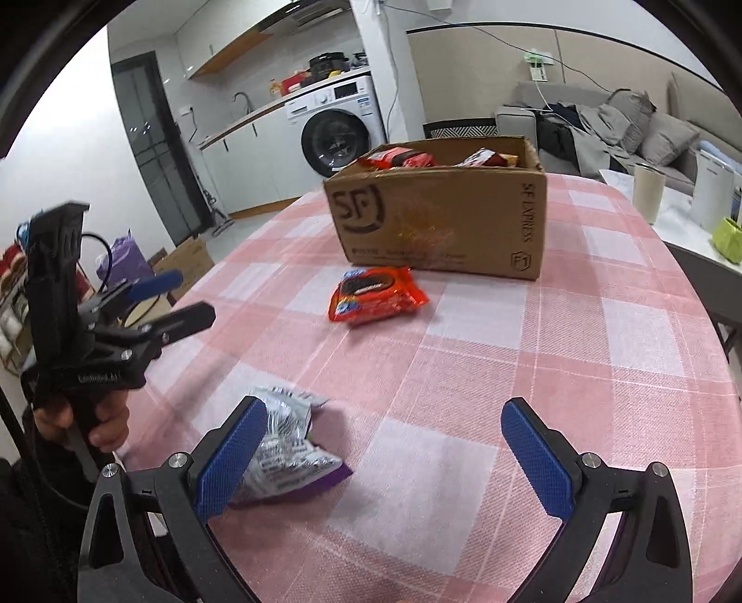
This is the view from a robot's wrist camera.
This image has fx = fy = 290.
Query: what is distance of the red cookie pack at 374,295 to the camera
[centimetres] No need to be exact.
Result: That's 25 cm.
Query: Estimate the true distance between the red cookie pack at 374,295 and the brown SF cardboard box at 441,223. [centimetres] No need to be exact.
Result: 10 cm or so.
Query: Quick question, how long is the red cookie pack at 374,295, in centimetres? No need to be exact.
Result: Somewhere around 8 cm.
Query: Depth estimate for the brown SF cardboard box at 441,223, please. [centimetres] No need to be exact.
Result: 26 cm or so.
